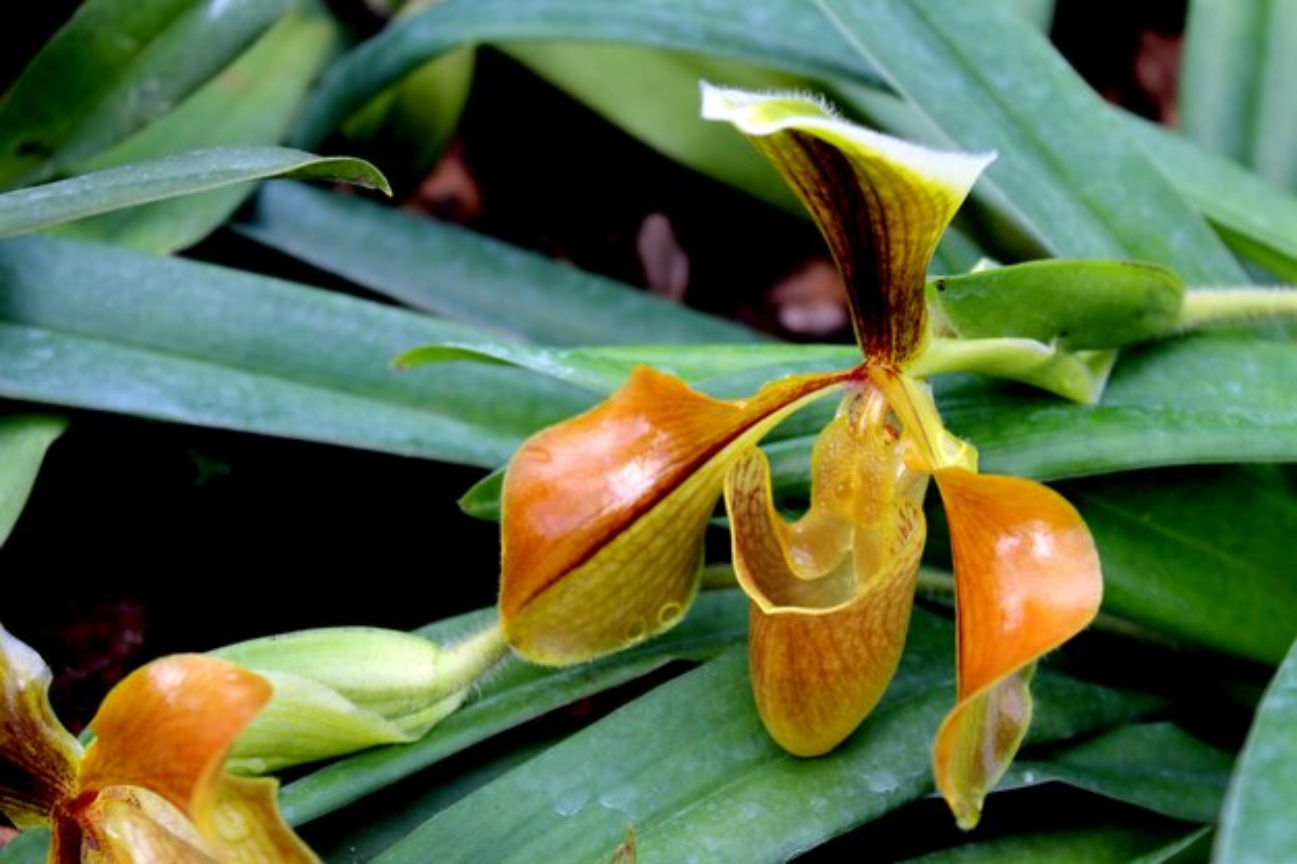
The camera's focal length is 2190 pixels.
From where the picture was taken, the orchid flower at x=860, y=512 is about 30.9cm away.
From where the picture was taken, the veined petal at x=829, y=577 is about 31.4cm away.
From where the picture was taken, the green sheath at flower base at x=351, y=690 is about 31.1cm away.
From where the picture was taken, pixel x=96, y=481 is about 39.6cm away.
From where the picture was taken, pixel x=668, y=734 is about 31.2cm away.
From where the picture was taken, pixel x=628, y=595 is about 30.9cm away.
